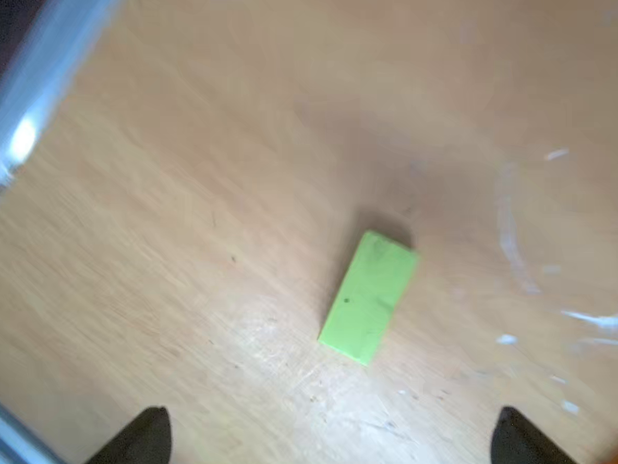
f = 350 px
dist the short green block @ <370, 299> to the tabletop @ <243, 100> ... 12.0 cm
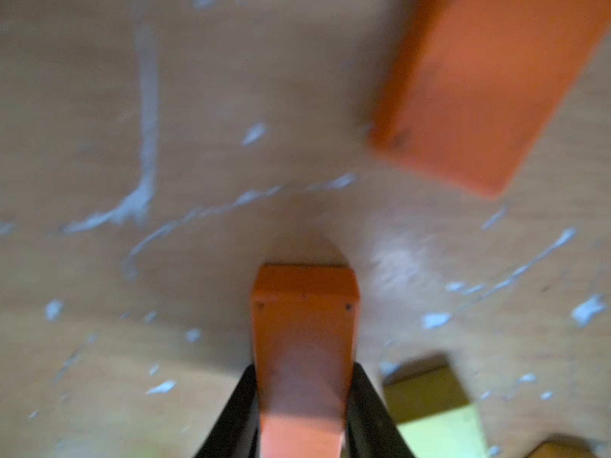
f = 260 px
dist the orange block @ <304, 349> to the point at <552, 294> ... 8.2 cm
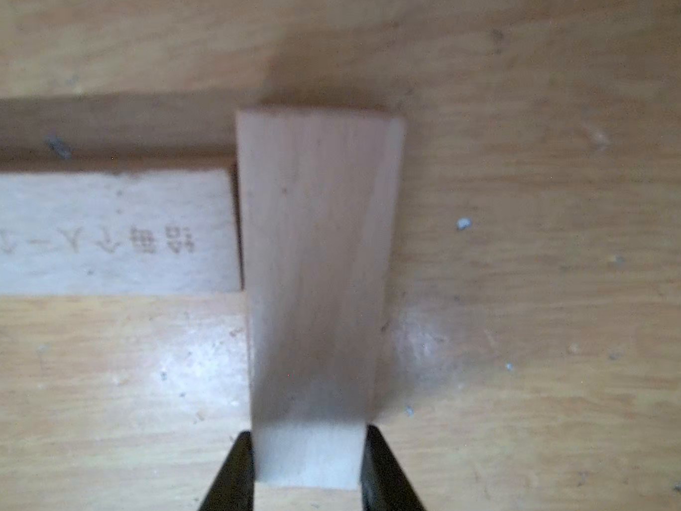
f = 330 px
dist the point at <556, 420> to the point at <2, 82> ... 15.7 cm
